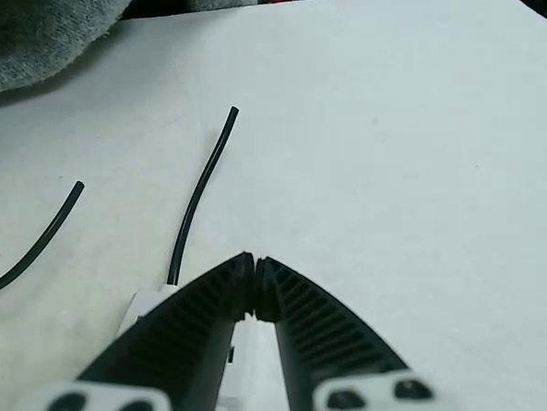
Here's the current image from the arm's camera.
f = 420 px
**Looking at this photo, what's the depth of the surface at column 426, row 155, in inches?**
10.6in.

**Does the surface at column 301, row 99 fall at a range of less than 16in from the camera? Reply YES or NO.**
YES.

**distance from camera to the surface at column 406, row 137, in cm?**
27.9cm.

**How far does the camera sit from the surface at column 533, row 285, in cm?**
22.0cm.

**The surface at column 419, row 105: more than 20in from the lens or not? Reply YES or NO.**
NO.

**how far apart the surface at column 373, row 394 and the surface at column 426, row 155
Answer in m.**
0.221m.

